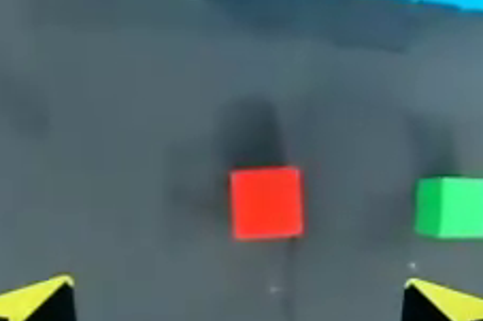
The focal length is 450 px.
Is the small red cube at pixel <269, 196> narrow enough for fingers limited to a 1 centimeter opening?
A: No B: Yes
A
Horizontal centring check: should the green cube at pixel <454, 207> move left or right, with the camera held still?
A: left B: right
A
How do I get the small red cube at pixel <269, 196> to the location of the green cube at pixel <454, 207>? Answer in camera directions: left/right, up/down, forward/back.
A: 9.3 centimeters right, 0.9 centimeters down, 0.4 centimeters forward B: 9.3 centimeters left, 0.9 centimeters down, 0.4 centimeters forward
A
